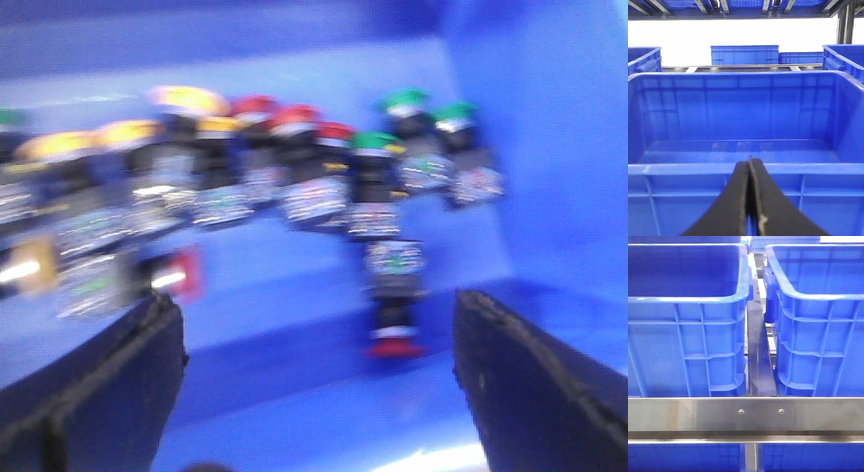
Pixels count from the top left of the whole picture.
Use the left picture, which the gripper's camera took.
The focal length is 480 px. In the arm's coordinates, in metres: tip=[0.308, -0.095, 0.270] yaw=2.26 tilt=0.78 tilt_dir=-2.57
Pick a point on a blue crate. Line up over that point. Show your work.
Blue crate: at (550, 147)
Going straight down, the gripper lands at: (260, 401)
Offset right in the picture ≈ 0.168 m
Offset up in the picture ≈ 0.152 m
Picture right, in the arm's axes = (cos(yaw), sin(yaw)) = (cos(2.26), sin(2.26)) = (-0.636, 0.772)
Picture up, in the arm's axes = (-sin(yaw), cos(yaw)) = (-0.772, -0.636)
Move = offset right × picture right + offset up × picture up = 0.168 × (-0.636, 0.772) + 0.152 × (-0.772, -0.636) = (-0.224, 0.033) m
New position = tip + move = (0.308, -0.095) + (-0.224, 0.033) = (0.084, -0.062) m
Distance to move = √((-0.224)² + 0.033²) = 0.226 m
Lined up to begin with (within 0.02 m)? 0.226 ≥ 0.02, so no
